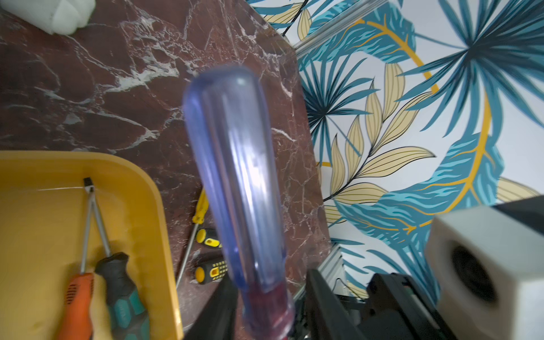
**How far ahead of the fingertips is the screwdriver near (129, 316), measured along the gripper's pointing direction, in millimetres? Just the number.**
40

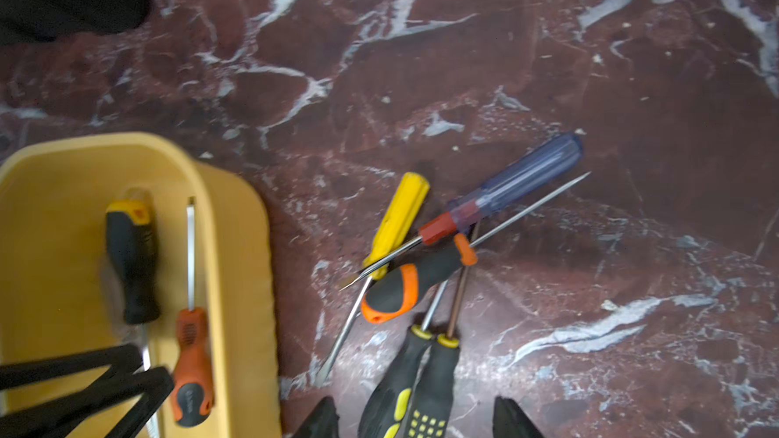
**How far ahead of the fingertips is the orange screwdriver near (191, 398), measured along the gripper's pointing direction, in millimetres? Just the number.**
71

